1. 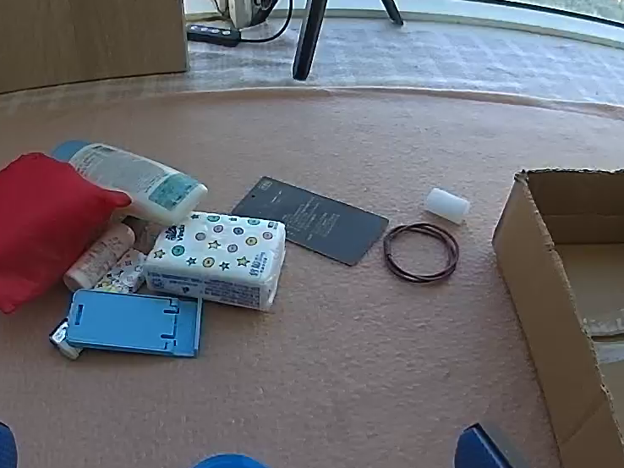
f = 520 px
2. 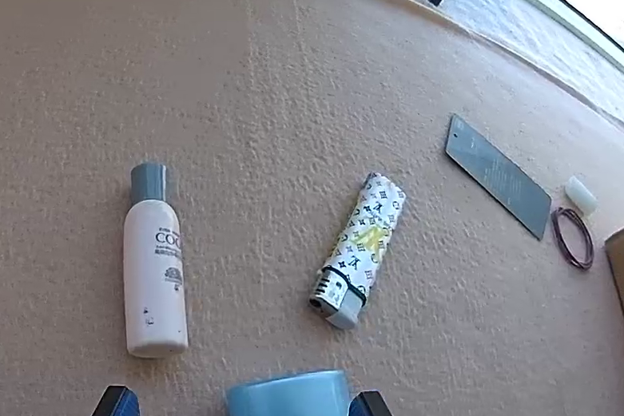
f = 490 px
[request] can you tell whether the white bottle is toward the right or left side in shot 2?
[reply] left
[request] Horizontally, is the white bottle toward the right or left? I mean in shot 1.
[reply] left
